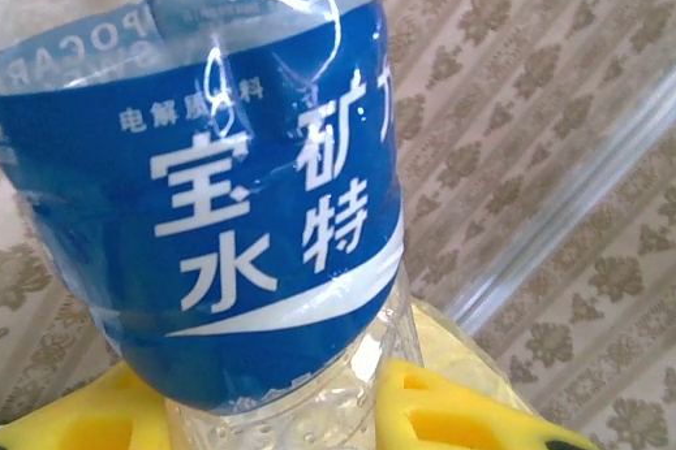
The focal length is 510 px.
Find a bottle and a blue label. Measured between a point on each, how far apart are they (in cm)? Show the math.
Bottle: pixel (176, 70), depth ≈ 5.8 cm
Blue label: pixel (214, 198), depth ≈ 6.1 cm
Gap across the image ≈ 1.5 cm
Depth gap = 6.1 − 5.8 = 0.3 cm
Total distance = √(gap across the image² + depth gap²) = √(1.5² + 0.3²) = 1.5 cm
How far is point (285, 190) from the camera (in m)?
0.064
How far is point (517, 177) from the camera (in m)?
0.694
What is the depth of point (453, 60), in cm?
50.1
